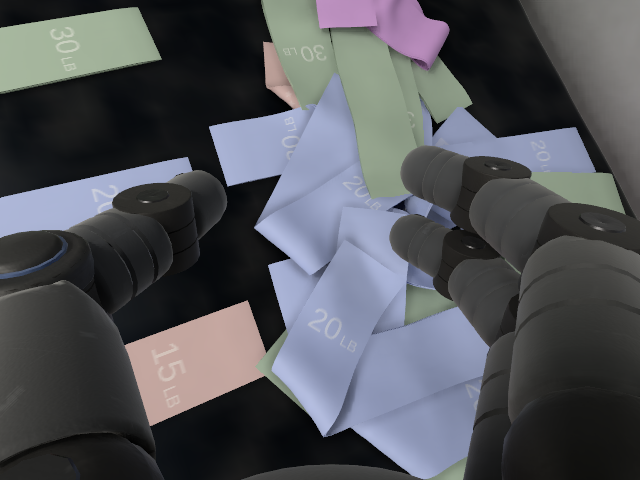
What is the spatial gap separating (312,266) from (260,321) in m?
0.051

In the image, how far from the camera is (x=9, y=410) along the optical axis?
5.3 centimetres

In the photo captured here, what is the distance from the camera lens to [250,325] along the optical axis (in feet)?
0.803

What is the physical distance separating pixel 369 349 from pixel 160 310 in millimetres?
142

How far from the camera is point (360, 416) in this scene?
0.233 meters

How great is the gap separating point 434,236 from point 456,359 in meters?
0.159

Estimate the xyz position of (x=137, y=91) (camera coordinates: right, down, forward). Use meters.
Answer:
(-0.135, -0.110, 0.271)

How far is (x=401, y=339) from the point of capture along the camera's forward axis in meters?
0.258

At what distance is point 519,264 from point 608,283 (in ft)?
0.121

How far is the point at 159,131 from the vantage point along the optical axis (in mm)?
267

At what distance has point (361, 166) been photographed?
284mm

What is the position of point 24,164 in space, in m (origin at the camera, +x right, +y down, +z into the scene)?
(-0.193, -0.049, 0.239)

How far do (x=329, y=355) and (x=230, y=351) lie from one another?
6.4 centimetres

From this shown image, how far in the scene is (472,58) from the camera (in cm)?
36.4

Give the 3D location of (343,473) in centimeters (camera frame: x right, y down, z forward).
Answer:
(0.2, 2.3, 3.7)

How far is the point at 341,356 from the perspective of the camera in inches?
9.63

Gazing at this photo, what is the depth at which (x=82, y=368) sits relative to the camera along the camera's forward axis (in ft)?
0.203

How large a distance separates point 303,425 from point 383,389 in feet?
0.190

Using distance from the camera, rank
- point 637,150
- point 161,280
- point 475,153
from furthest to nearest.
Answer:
point 637,150 > point 475,153 > point 161,280

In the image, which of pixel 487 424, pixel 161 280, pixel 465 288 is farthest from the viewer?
pixel 161 280

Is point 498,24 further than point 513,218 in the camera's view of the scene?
Yes

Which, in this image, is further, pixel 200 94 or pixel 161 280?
pixel 200 94
